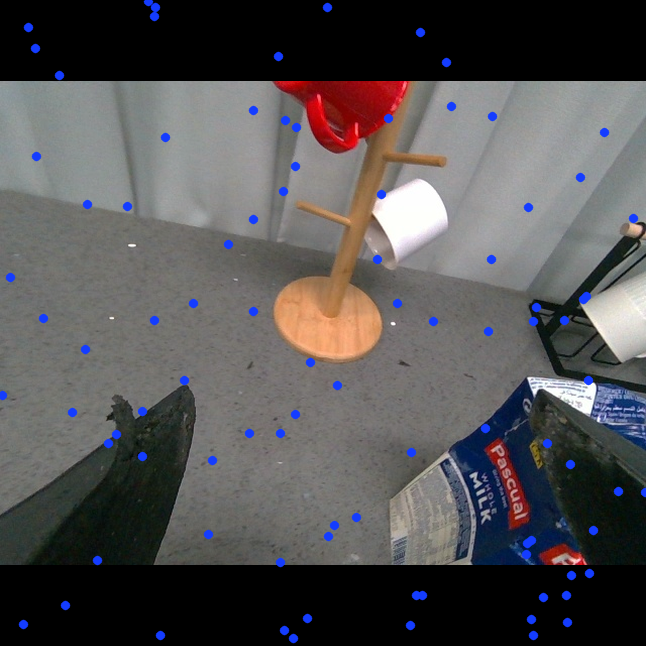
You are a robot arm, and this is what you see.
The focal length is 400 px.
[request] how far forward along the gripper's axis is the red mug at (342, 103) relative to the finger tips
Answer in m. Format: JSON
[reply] {"value_m": 0.215}
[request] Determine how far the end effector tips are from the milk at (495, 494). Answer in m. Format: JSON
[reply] {"value_m": 0.170}
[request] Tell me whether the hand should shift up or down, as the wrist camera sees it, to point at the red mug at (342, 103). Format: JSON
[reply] {"value": "up"}
